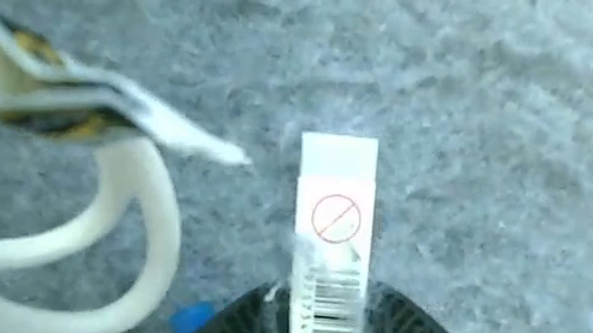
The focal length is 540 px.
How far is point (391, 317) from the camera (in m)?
0.113
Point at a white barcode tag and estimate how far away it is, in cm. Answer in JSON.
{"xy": [338, 169], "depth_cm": 11.9}
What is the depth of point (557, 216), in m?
0.120
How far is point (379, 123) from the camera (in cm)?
12.0
